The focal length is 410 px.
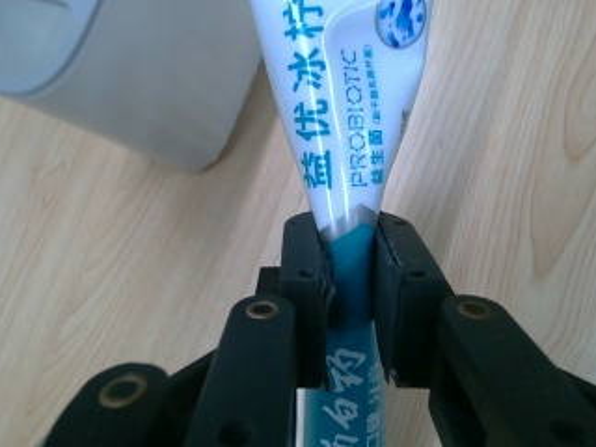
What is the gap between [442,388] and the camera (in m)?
0.073

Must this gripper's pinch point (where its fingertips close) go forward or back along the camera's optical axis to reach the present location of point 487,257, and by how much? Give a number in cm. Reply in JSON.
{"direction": "forward", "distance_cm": 7.3}

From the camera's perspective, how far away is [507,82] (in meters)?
0.196

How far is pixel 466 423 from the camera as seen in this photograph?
0.219 feet

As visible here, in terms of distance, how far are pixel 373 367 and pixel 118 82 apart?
0.131 meters

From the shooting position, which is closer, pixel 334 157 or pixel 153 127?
pixel 334 157

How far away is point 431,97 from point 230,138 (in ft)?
0.367

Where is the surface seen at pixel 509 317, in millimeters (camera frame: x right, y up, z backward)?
(36, -16, -69)

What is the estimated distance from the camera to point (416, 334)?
0.078 m

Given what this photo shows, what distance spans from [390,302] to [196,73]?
5.83 inches

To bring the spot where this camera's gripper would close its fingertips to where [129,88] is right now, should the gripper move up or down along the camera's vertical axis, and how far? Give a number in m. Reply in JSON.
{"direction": "up", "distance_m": 0.059}

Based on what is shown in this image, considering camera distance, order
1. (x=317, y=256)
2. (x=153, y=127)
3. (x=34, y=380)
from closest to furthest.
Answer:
(x=317, y=256) → (x=153, y=127) → (x=34, y=380)

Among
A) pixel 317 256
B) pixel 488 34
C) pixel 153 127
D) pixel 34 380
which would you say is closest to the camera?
pixel 317 256

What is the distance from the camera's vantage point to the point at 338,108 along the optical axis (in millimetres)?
82

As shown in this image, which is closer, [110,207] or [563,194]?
[563,194]

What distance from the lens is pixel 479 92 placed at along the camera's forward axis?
0.652 feet

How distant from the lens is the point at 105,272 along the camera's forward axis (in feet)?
0.801

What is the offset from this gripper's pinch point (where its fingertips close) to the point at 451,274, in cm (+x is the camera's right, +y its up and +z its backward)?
(6.1, -1.7, -7.7)

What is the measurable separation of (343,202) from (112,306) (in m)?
0.200

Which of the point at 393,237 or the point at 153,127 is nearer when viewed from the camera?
the point at 393,237

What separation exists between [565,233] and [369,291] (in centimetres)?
13.3

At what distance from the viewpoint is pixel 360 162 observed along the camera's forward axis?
0.283ft

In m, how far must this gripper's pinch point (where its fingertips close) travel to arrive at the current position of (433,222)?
0.099

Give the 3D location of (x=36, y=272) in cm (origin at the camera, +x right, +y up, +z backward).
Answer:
(-16.7, -3.2, -25.9)

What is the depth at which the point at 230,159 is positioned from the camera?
232 mm

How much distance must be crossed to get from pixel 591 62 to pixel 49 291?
0.324 m

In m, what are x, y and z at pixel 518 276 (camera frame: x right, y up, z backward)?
(0.101, -0.024, -0.182)
